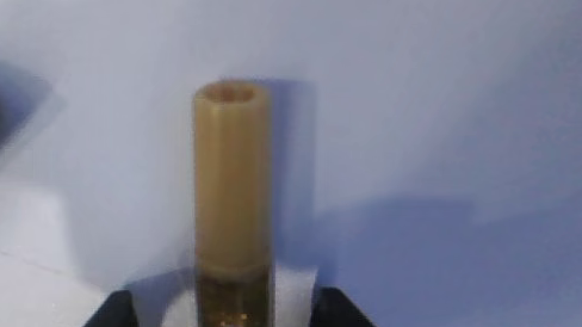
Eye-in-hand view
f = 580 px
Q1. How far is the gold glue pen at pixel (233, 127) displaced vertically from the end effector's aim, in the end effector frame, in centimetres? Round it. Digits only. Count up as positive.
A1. +4

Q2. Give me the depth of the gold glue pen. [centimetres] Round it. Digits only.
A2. 9

